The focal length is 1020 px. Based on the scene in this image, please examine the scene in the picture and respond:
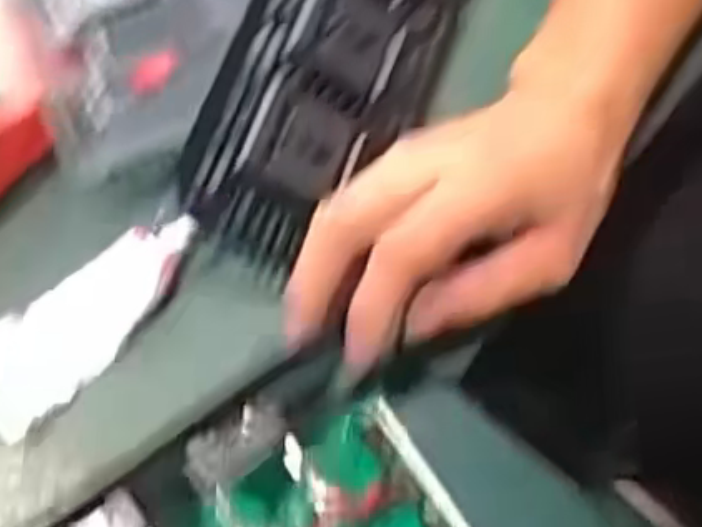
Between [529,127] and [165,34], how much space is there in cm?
15.9

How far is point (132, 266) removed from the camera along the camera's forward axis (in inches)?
16.58

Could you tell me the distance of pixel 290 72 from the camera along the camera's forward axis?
42.7 centimetres

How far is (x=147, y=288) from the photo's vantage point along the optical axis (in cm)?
41.9

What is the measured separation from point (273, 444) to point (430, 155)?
0.390ft

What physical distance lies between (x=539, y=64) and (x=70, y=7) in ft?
0.655

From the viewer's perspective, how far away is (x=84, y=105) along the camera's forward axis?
0.416 meters

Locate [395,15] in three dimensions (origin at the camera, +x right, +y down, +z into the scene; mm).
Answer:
(20, -111, 451)

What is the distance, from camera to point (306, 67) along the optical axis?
16.94 inches

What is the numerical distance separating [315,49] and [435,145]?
80mm

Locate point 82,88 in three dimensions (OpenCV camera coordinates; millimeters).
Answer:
(-112, -73, 416)

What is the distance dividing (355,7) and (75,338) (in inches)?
7.27

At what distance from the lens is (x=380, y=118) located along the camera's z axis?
442 mm

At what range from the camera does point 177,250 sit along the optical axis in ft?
1.368

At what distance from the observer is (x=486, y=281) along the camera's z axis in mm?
383

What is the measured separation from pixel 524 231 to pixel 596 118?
5.8 centimetres

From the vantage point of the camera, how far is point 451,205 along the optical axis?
0.362 metres

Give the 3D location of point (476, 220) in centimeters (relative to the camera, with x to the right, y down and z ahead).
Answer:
(4.4, -1.6, 36.3)
